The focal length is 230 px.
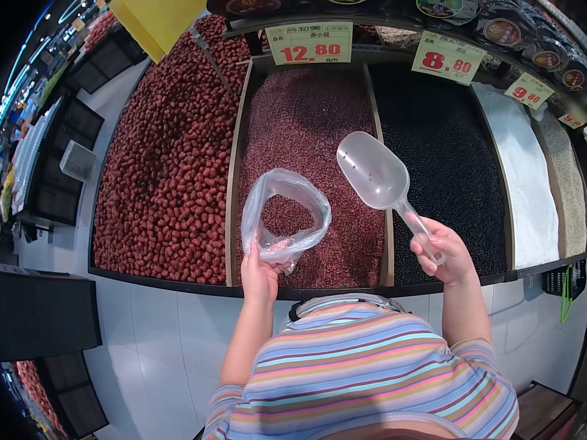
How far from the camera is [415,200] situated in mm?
518

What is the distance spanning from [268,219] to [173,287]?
36.4 centimetres

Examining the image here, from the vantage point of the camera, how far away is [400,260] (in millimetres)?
511

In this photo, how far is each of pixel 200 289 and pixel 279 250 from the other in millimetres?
319

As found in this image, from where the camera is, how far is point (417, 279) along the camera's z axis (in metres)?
0.494

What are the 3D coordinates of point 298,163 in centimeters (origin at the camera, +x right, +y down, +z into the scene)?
(1.1, -14.9, 58.3)

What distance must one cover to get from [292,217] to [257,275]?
0.623ft

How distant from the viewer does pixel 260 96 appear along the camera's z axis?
2.054 feet

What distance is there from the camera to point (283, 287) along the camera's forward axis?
56.7 cm

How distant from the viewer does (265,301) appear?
37.9 cm

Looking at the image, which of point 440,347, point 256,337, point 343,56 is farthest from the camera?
point 343,56

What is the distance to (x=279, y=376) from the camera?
0.222 m

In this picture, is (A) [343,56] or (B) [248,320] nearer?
(B) [248,320]

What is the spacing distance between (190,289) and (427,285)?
2.126ft

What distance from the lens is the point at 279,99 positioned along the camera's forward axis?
1.875 feet

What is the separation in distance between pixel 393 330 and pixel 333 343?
0.080 metres

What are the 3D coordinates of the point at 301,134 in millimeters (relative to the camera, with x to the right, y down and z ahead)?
(19, -231, 577)

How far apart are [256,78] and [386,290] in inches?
30.48

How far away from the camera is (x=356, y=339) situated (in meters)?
0.249

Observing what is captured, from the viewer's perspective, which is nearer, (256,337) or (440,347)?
(440,347)

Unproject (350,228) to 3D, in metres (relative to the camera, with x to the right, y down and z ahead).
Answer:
(0.139, 0.020, 0.541)

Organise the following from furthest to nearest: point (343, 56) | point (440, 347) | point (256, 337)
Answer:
1. point (343, 56)
2. point (256, 337)
3. point (440, 347)
